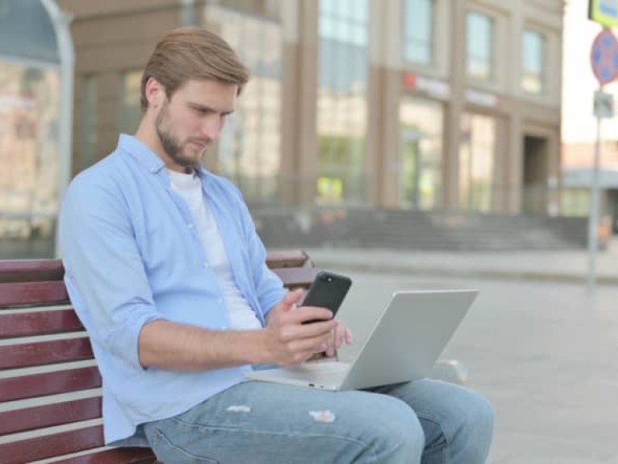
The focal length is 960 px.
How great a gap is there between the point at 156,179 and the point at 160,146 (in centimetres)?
11

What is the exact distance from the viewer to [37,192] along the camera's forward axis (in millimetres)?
16219

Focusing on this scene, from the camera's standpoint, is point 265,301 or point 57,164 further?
point 57,164

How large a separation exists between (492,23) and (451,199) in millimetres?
9269

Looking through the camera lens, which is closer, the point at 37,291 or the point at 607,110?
the point at 37,291

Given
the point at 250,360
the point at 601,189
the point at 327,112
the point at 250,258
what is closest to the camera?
the point at 250,360

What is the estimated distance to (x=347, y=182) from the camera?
116ft

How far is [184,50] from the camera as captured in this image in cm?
258

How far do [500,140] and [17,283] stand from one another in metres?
45.4

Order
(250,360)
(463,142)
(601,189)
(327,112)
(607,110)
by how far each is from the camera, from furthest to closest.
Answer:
(601,189)
(463,142)
(327,112)
(607,110)
(250,360)

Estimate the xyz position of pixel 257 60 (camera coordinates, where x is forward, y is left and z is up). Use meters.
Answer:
(33.00, 1.79, 5.90)

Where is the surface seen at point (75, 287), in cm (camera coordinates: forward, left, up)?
(271, 66, -16)

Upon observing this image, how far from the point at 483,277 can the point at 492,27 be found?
97.4 feet

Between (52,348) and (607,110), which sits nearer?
(52,348)

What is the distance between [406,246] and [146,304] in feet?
87.0

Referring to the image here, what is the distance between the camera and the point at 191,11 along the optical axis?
31875mm

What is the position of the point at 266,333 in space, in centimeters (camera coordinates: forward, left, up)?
(236, 10, -25)

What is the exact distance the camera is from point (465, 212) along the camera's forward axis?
32719 mm

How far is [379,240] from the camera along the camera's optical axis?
96.4ft

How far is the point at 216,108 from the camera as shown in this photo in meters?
2.63

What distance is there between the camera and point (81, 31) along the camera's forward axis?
35062 mm

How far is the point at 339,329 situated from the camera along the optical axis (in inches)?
114

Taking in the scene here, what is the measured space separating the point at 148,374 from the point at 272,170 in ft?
102
